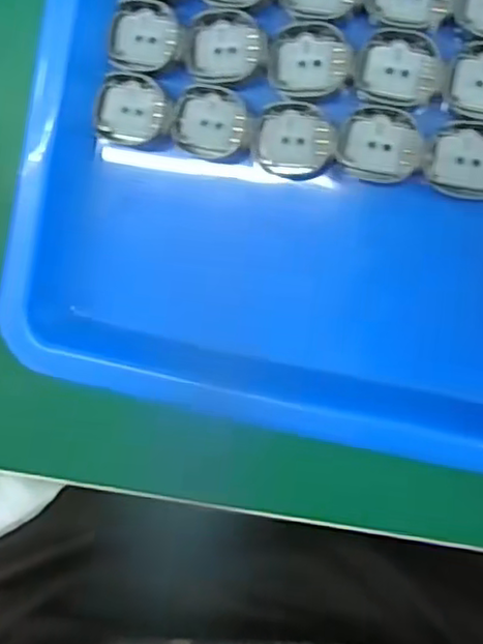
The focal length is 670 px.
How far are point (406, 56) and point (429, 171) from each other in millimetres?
39

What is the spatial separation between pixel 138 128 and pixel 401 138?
93 mm

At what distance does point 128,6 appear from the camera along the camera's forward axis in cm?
22.6

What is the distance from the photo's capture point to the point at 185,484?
30.6 centimetres

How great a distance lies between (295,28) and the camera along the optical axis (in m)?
0.216

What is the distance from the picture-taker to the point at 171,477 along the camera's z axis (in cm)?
30.5

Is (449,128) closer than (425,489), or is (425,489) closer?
(449,128)

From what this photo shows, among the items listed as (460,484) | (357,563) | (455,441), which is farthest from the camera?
(357,563)

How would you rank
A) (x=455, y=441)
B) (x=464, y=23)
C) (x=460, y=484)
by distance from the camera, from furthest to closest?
(x=460, y=484) > (x=455, y=441) > (x=464, y=23)

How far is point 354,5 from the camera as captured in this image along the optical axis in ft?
0.686

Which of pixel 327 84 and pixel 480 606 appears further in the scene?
pixel 480 606

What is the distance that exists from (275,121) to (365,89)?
32 mm

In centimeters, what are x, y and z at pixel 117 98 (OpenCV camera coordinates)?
(-4.4, -8.0, 23.3)

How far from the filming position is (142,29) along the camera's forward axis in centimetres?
22.7

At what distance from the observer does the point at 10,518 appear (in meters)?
0.390

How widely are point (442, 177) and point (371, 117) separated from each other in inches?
1.22

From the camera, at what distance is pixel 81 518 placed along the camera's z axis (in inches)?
14.35

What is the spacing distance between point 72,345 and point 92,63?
0.098 meters

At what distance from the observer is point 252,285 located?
0.794ft

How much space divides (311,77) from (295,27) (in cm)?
1.8

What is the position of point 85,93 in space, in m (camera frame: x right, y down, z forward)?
(-0.055, -0.080, 0.230)

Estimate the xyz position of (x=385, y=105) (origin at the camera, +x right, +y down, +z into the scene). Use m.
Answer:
(0.048, -0.073, 0.215)

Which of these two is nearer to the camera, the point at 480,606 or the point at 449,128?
the point at 449,128
